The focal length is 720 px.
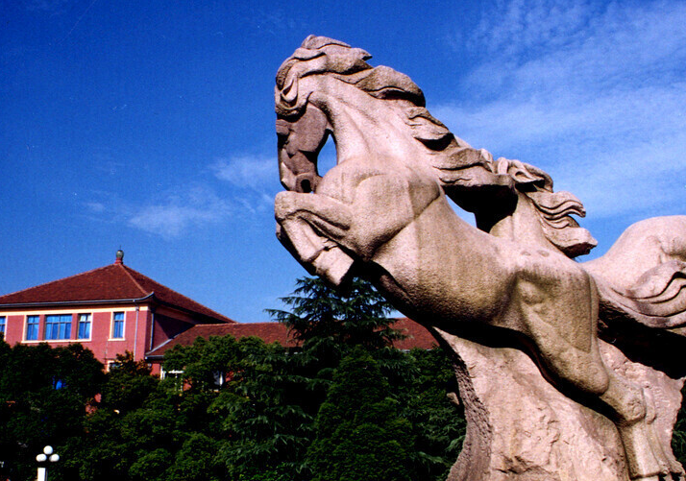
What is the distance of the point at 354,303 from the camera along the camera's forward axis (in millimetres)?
20551

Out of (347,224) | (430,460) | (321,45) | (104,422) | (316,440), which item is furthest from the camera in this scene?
(104,422)

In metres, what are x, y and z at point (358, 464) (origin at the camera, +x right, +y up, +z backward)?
(0.27, -3.77, -12.24)

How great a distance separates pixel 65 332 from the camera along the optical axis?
38.8m

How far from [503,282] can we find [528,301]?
0.74ft

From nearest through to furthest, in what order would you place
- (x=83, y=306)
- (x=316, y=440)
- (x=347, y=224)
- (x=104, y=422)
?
(x=347, y=224)
(x=316, y=440)
(x=104, y=422)
(x=83, y=306)

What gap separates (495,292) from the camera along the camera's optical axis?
4092mm

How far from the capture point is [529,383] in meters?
4.31

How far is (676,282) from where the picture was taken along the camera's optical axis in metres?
4.49

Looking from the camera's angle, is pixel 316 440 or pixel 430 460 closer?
pixel 316 440

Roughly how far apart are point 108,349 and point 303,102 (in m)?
35.4

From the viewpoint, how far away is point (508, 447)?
4.13 metres

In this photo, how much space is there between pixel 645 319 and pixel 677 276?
39 cm

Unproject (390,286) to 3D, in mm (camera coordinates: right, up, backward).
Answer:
(274, -263, -4118)

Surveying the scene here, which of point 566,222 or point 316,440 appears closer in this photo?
point 566,222

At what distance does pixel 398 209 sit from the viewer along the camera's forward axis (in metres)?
4.04

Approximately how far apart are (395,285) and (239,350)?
25.2 meters

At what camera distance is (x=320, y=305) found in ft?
68.5

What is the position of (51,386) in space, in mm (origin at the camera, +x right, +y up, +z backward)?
(-11420, -5714, -29007)

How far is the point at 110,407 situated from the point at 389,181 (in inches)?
1071

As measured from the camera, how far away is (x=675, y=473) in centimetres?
420

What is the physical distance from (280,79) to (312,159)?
1.94ft

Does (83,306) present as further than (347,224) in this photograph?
Yes
